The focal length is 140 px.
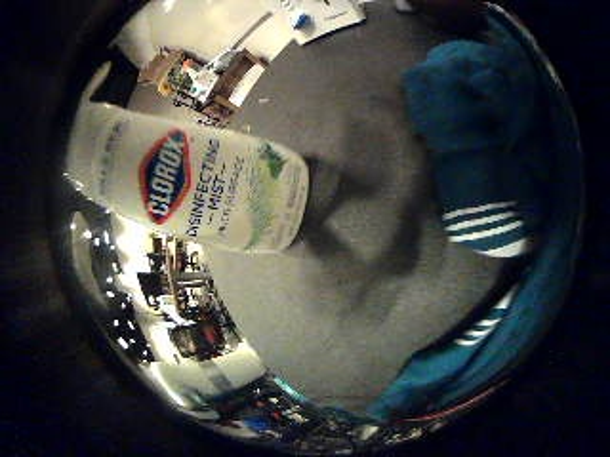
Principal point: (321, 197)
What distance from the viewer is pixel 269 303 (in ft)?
0.461

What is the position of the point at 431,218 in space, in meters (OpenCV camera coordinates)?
(0.072, 0.017, 0.081)

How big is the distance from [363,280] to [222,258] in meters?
0.263

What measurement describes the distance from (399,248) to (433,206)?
37 millimetres

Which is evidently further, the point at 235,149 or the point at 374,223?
the point at 374,223

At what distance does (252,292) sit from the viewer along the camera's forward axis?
0.160 m

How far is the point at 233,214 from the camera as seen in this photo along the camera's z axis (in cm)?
7.7

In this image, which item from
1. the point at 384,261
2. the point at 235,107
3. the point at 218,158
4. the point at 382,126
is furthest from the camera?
the point at 235,107

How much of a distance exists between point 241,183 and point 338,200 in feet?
0.250

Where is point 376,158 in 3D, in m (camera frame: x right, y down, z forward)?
(0.042, -0.027, 0.111)

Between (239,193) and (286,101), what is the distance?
7.52 inches

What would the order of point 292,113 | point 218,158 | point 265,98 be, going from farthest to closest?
point 265,98
point 292,113
point 218,158

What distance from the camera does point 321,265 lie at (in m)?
0.118

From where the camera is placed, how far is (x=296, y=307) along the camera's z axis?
121mm

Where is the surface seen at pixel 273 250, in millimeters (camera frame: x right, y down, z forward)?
(-47, 53, 122)

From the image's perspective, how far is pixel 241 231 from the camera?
85mm

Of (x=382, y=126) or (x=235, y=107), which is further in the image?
(x=235, y=107)

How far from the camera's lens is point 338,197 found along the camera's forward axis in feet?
0.400

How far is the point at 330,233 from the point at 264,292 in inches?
4.95

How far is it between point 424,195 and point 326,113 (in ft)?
0.425

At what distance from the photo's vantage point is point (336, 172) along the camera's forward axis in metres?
0.128

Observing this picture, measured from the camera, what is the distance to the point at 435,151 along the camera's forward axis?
0.256 ft

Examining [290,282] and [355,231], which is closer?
[355,231]
